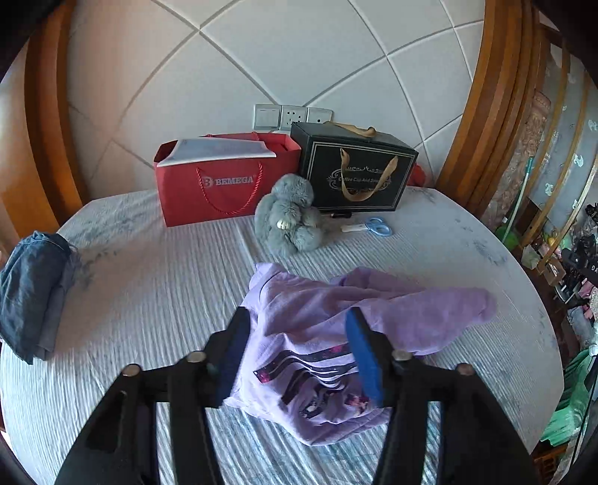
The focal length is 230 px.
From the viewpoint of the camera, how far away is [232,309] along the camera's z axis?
0.316 metres

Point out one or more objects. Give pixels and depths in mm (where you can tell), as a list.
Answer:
- red bag (221, 186): 384 mm
- grey plush toy (288, 219): 379 mm
- bed (150, 291): 308 mm
- dark blue garment (30, 295)
- black box (355, 167): 439 mm

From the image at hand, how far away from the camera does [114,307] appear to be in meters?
0.273

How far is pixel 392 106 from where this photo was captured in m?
0.668

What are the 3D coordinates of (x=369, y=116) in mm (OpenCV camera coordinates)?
(259, -484, 690)

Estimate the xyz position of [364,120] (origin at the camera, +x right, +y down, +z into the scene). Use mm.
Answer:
(240, -470, 696)

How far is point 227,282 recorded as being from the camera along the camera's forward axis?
0.348 m

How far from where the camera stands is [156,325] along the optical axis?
0.274 meters

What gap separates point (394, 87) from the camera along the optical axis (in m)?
0.608

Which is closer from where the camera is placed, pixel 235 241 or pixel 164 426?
pixel 164 426

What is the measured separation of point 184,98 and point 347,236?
0.591m

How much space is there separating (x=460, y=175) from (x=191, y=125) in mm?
1127

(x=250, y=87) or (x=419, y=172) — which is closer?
(x=250, y=87)

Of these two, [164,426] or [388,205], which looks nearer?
[164,426]

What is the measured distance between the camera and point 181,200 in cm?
37.5

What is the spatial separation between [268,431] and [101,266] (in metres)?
0.396

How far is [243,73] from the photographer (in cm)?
49.4

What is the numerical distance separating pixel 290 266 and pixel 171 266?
206 mm
